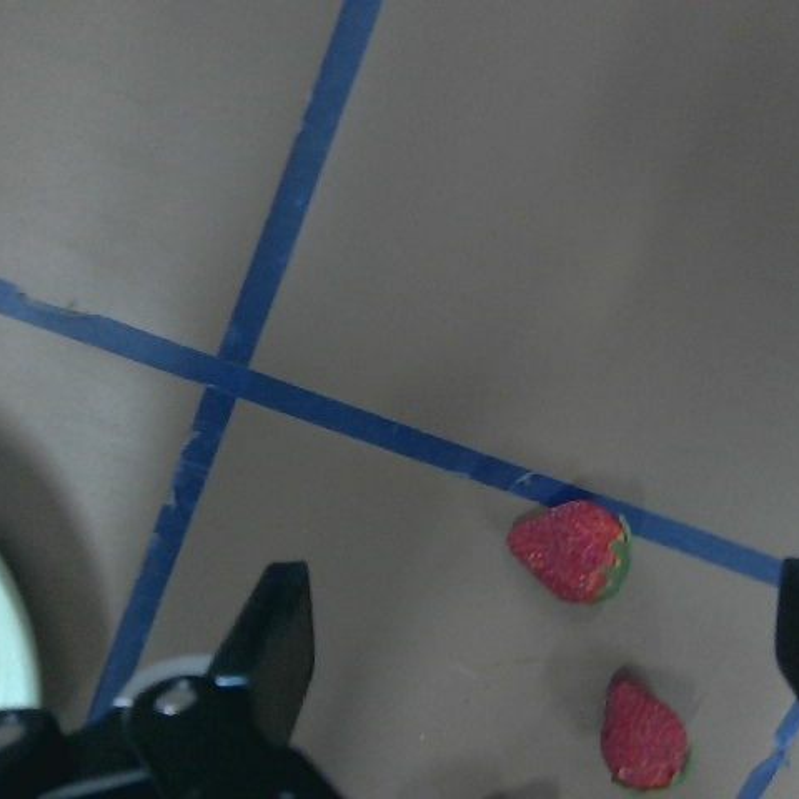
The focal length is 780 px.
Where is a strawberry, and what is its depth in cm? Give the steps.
Location: (575, 548)
Edges: (545, 513), (619, 587)
Span in the image = √((619 - 545)² + (587 - 513)²) = 105 px
Actual span ≈ 3.2 cm
Depth = focal length × actual span / span in the image = 780 × 3.2 / 105 = 23.8 cm
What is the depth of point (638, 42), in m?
0.223
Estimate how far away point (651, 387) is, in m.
0.252
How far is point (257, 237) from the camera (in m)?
0.226
